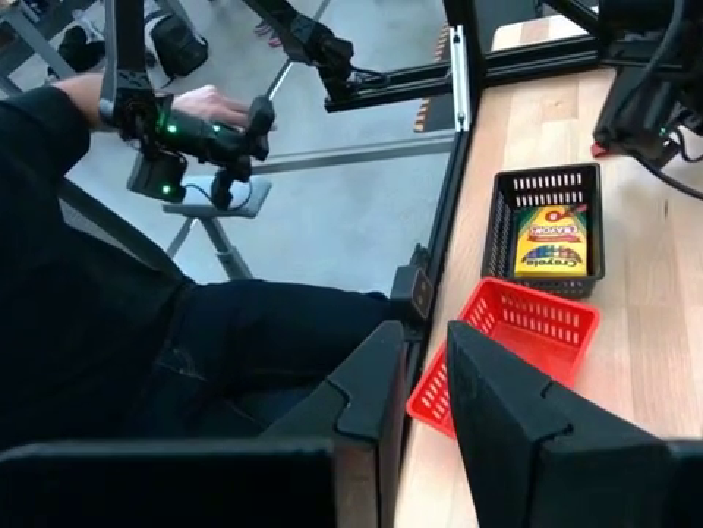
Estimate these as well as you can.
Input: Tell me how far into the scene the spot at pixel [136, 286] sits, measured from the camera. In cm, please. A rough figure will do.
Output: Approx. 81 cm.
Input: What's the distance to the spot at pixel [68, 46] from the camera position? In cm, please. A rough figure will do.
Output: Approx. 327 cm.
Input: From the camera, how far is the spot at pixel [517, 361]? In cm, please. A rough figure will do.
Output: Approx. 8 cm.
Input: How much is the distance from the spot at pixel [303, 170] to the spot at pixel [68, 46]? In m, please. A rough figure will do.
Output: Approx. 2.13 m.
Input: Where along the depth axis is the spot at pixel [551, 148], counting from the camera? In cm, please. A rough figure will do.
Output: Approx. 61 cm.
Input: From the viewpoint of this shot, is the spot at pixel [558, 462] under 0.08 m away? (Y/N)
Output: Y.
